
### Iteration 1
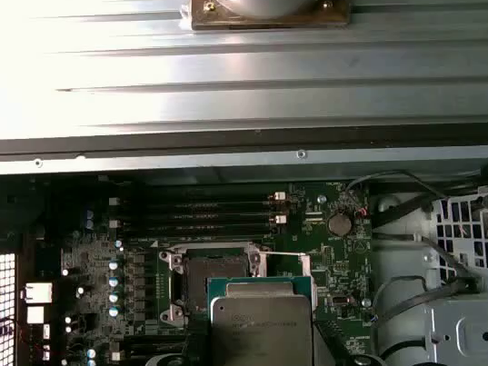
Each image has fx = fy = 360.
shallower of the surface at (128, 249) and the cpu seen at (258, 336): the cpu seen at (258, 336)

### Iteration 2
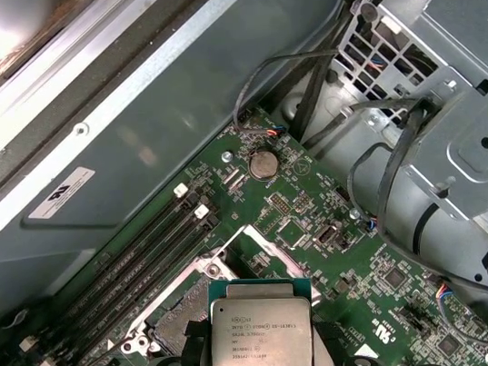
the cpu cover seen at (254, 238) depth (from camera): 25.7 cm
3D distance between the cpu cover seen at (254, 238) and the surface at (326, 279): 5.8 cm
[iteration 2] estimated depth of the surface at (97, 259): 25.7 cm
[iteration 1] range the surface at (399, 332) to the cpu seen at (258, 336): 23.3 cm
